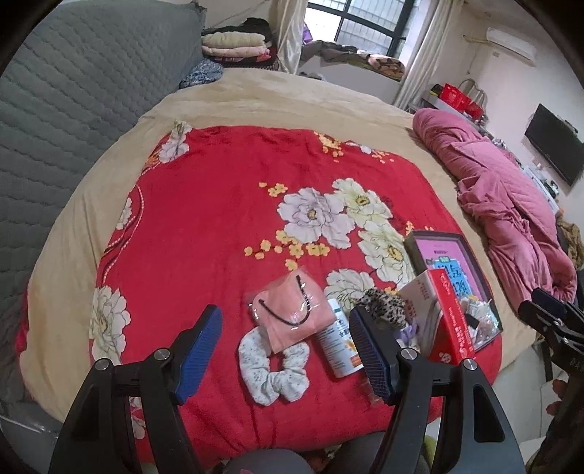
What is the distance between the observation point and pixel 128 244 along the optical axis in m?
0.322

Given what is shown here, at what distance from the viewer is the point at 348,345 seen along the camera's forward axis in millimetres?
270

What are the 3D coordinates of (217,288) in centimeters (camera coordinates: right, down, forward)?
(-10.4, 5.8, 31.7)

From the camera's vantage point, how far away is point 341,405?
250 mm

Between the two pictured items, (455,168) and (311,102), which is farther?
(311,102)

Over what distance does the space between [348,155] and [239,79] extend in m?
0.947

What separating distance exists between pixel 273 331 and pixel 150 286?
195 millimetres

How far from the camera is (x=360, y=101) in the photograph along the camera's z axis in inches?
47.01

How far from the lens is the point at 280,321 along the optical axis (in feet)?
0.896

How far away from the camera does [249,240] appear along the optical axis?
380 millimetres

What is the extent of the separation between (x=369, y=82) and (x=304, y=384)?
3.241 metres

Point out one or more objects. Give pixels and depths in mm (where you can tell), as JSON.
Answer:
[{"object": "red tissue pack", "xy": [450, 321], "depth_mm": 270}, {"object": "beige bedcover", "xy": [292, 95], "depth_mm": 949}, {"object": "rumpled pink quilt", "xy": [511, 204]}, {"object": "white patterned scrunchie", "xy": [272, 364], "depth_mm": 269}, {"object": "red floral blanket", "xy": [218, 218], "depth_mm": 397}, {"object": "leopard-print scrunchie", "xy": [383, 310], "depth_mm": 284}]

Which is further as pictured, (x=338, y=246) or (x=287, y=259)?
(x=338, y=246)

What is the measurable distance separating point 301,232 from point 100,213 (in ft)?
1.386

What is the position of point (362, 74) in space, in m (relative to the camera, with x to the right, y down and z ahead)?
(0.957, -2.237, 2.123)

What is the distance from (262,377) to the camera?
241mm

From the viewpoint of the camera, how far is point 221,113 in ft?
2.204

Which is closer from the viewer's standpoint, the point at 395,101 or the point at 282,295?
the point at 282,295
